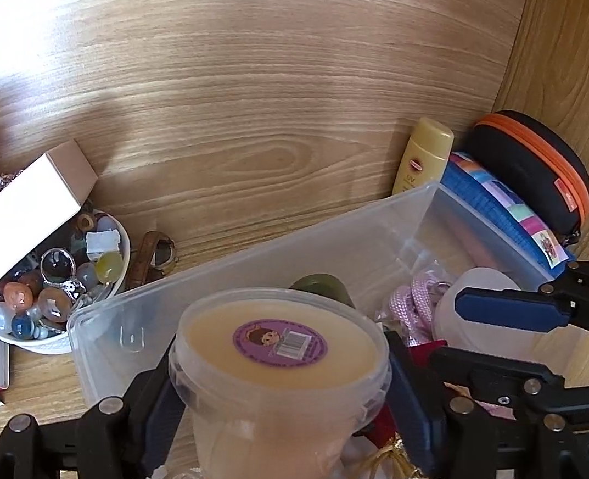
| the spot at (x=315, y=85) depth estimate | 23.6 centimetres |
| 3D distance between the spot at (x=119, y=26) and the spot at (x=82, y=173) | 8.6 centimetres |
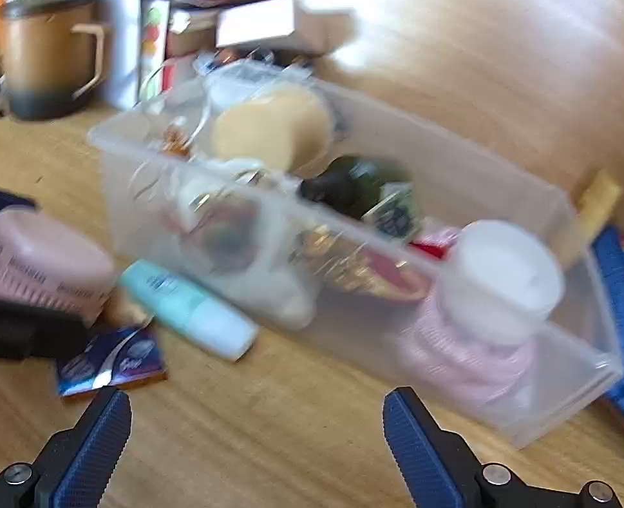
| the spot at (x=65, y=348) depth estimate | 10.6 centimetres |
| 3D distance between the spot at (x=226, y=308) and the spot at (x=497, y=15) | 30.7 centimetres |
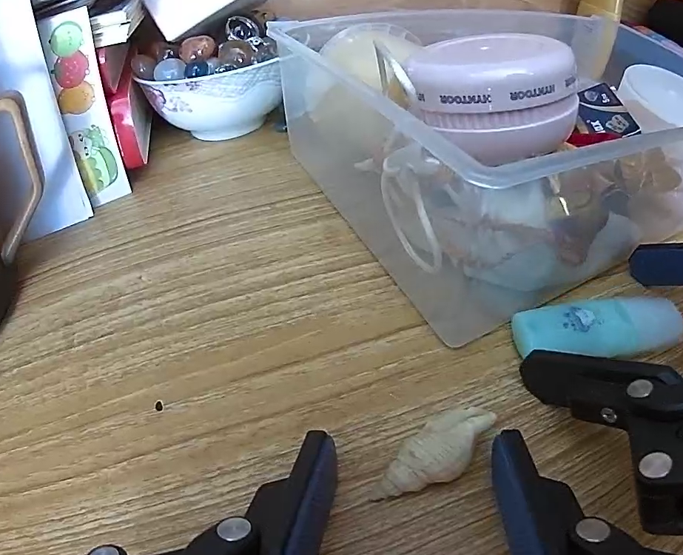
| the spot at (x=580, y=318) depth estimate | 14.2 centimetres |
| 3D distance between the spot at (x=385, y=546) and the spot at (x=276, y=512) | 4.0 centimetres |
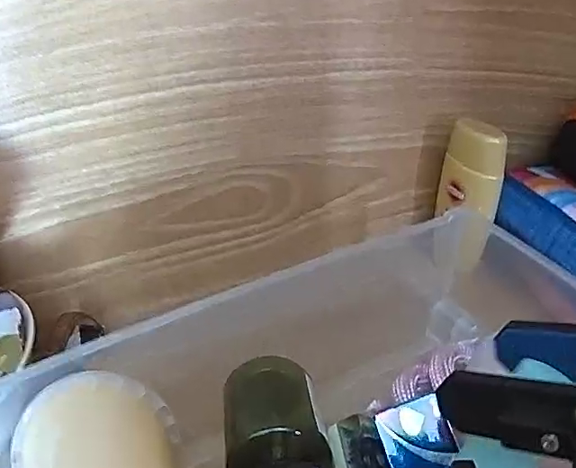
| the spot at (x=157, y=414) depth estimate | 19.3 centimetres |
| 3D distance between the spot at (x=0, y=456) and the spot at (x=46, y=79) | 16.2 centimetres |
